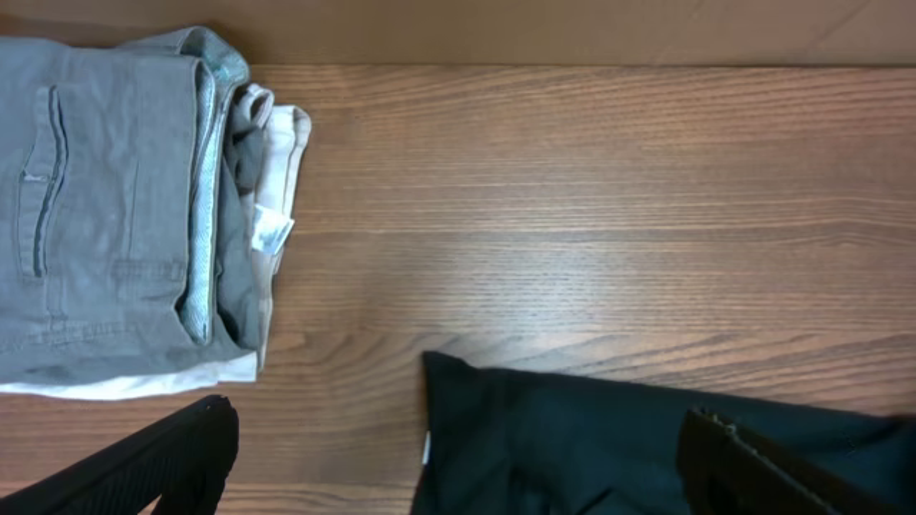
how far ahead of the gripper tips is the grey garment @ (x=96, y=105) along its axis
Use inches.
9.2in.

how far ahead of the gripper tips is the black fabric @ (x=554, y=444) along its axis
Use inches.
8.1in.

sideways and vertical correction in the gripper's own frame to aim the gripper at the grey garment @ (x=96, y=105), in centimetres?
Left: 23.0cm / up: 3.1cm.

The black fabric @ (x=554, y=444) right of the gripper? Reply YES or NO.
YES.

